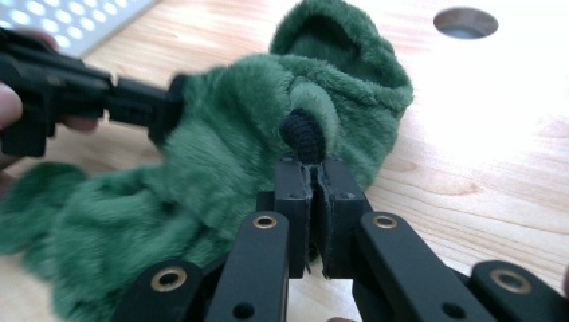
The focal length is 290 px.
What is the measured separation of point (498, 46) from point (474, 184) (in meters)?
0.136

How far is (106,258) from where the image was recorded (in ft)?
0.444

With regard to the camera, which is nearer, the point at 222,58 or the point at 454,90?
the point at 454,90

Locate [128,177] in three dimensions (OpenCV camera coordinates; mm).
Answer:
(-91, 10, 170)

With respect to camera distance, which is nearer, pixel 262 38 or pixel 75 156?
pixel 75 156

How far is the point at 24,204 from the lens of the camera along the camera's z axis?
0.598ft

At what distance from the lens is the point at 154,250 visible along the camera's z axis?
0.452 ft

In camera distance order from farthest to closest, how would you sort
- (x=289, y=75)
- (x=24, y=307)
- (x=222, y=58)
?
(x=222, y=58), (x=24, y=307), (x=289, y=75)

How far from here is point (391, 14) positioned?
0.270 meters

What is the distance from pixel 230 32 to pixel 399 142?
19.7 cm

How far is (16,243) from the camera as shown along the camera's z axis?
17.1cm

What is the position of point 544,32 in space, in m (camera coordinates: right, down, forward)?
(0.205, -0.101, 0.228)

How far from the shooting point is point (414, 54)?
0.763 ft

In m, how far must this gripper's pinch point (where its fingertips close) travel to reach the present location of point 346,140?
0.037

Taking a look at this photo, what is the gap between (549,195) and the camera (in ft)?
0.504

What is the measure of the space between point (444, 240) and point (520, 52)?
17.2 cm

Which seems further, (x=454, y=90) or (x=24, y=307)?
(x=454, y=90)

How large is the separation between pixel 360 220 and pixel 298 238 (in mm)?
17

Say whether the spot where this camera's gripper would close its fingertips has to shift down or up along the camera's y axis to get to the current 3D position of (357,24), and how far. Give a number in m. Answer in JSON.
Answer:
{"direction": "up", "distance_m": 0.072}

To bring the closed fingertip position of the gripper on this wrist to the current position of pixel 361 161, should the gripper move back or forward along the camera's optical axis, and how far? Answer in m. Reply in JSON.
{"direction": "forward", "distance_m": 0.024}

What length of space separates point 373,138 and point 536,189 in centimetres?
9.9

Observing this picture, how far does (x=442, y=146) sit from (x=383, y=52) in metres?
0.074

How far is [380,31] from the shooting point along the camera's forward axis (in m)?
0.256

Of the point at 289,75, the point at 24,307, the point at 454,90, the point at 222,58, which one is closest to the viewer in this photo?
the point at 289,75

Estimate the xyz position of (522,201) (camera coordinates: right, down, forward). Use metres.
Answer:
(0.127, 0.022, 0.154)

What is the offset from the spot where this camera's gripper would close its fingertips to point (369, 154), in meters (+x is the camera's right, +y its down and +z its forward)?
(0.033, -0.009, 0.028)

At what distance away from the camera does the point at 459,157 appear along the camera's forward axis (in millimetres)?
173
